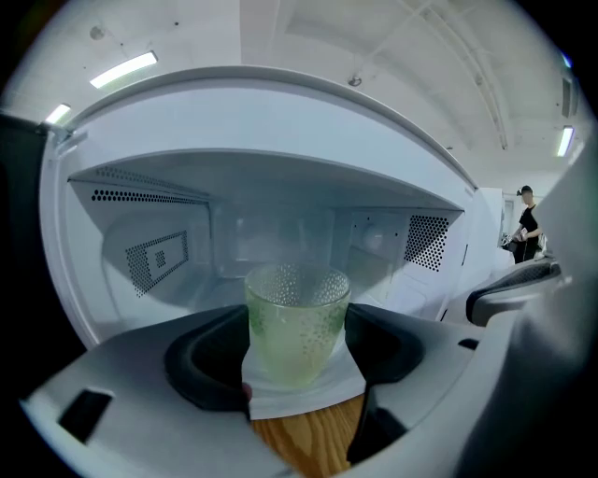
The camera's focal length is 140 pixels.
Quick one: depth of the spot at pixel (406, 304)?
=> 145 millimeters.
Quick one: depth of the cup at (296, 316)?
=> 67 millimeters.
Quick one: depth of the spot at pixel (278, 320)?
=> 69 millimeters.
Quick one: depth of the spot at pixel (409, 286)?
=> 144 millimeters.
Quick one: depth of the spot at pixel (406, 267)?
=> 149 millimeters.
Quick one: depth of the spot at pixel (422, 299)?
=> 124 millimeters.
